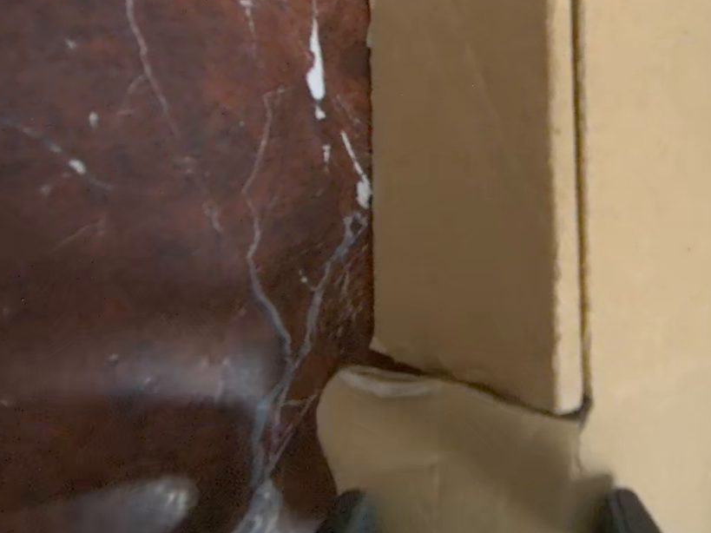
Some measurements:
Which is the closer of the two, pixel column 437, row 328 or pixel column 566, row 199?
pixel column 566, row 199
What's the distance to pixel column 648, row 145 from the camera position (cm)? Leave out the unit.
9.1
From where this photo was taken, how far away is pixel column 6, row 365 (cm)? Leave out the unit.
9.5
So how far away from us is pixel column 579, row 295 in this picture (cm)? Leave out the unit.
8.3
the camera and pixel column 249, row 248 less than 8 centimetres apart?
No.
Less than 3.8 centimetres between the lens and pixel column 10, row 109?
No.
